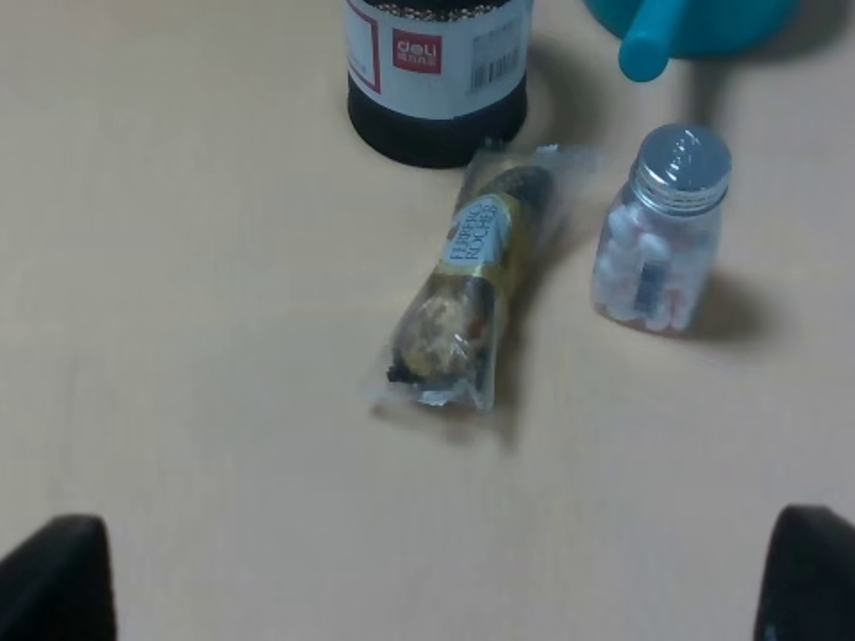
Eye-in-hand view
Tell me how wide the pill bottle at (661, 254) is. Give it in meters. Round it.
roughly 0.04 meters
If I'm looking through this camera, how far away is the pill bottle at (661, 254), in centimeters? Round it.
roughly 39 centimeters
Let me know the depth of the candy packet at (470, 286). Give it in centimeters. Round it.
roughly 40 centimeters
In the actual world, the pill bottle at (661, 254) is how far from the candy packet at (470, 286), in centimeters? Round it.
roughly 7 centimeters
